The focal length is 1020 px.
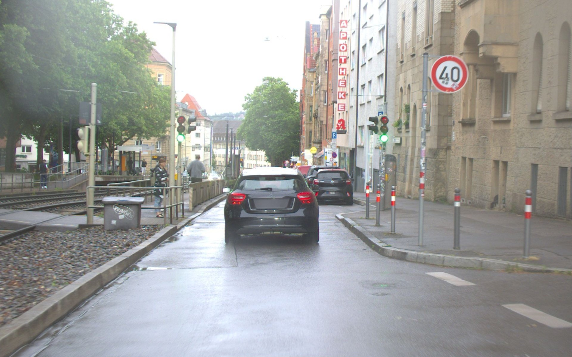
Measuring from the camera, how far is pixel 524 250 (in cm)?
1550

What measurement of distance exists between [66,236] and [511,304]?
11.9 metres

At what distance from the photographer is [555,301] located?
10.8m

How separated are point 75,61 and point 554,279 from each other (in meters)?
58.7

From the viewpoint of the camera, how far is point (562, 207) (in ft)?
74.0

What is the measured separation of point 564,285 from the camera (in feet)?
39.4

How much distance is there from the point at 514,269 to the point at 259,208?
6209 mm

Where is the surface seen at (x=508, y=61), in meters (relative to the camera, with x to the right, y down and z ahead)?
(5.78, -2.91, 26.27)

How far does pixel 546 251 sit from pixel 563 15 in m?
9.26

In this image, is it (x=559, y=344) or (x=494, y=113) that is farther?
(x=494, y=113)

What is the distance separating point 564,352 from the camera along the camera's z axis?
8.22 meters

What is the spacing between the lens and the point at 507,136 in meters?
28.2

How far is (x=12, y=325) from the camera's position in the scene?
9.25m

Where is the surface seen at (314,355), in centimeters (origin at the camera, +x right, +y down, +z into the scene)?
(24, 144, 814)

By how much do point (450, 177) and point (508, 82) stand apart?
9835 mm

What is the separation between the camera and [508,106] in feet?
94.6

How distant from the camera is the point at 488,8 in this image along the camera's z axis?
26791 mm

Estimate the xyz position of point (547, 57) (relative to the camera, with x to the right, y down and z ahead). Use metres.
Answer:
(6.36, -2.83, 24.67)

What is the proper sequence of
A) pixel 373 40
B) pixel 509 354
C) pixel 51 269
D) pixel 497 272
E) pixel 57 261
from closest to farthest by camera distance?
pixel 509 354 < pixel 497 272 < pixel 51 269 < pixel 57 261 < pixel 373 40

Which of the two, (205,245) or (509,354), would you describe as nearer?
(509,354)

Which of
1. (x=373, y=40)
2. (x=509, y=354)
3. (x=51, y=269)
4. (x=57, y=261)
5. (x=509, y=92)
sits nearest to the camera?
(x=509, y=354)

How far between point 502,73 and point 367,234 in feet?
33.7

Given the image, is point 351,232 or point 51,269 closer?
point 51,269
